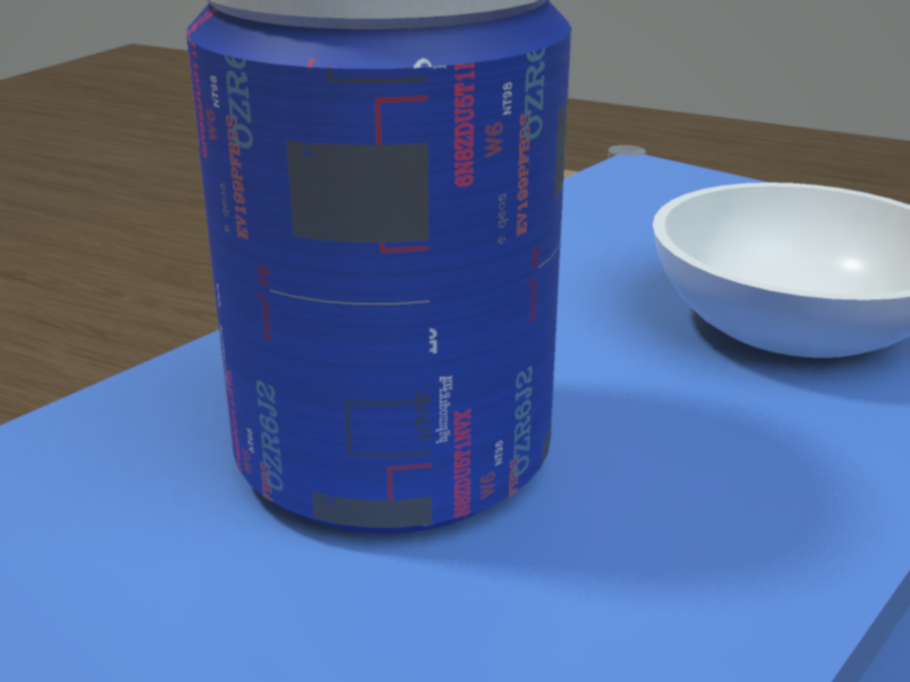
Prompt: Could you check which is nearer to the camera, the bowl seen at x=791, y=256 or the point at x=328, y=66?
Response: point at x=328, y=66

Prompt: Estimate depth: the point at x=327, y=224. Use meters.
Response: 0.18

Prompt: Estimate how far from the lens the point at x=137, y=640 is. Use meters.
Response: 0.19

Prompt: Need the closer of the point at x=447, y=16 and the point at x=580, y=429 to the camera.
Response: point at x=447, y=16

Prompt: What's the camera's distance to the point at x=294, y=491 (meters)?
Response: 0.21

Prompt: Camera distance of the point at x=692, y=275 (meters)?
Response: 0.27

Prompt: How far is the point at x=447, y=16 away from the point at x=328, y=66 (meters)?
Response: 0.02

